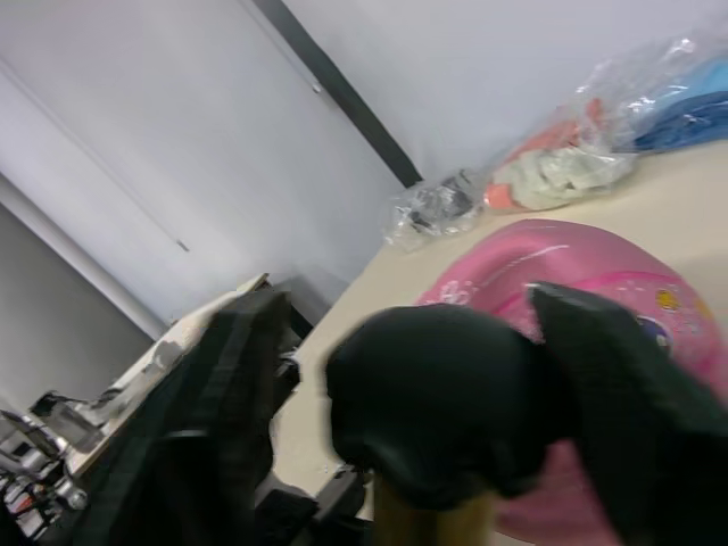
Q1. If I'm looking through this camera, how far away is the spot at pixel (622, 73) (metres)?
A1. Looks like 0.587 m.

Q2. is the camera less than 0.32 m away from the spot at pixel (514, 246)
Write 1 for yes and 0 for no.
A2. 1

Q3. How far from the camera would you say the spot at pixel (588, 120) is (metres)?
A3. I'd estimate 0.547 m.

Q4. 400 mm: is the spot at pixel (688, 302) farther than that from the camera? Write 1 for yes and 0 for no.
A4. 0

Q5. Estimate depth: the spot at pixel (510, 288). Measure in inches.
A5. Somewhere near 8.7 in.

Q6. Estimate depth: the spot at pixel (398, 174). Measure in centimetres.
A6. It's 104.9 cm away.

